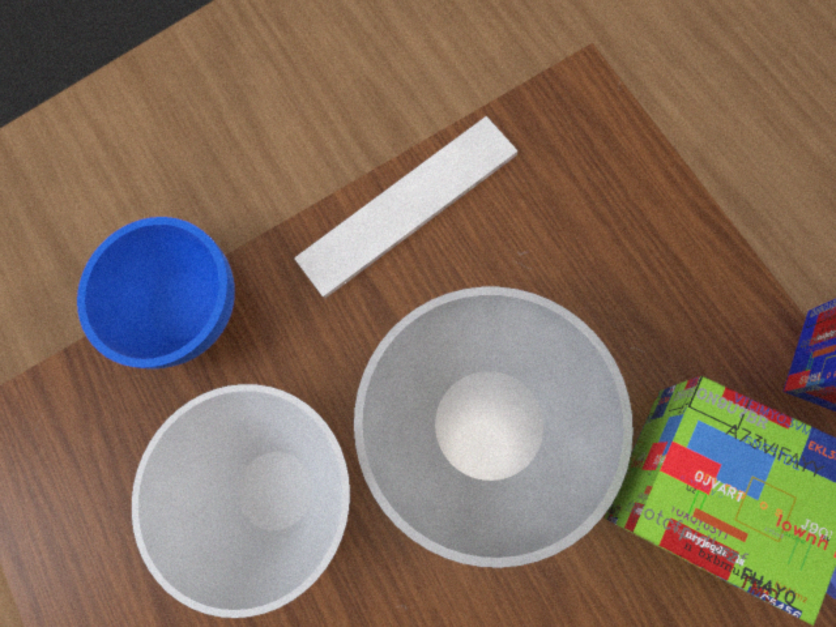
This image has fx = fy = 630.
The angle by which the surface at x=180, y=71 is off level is 0 deg.
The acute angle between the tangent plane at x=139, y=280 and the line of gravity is 42 deg.
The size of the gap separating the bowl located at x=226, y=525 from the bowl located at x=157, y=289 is 3.0 cm.
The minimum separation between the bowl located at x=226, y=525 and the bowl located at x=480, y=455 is 0.6 cm.
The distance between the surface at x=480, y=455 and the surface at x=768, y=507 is 13.0 cm.
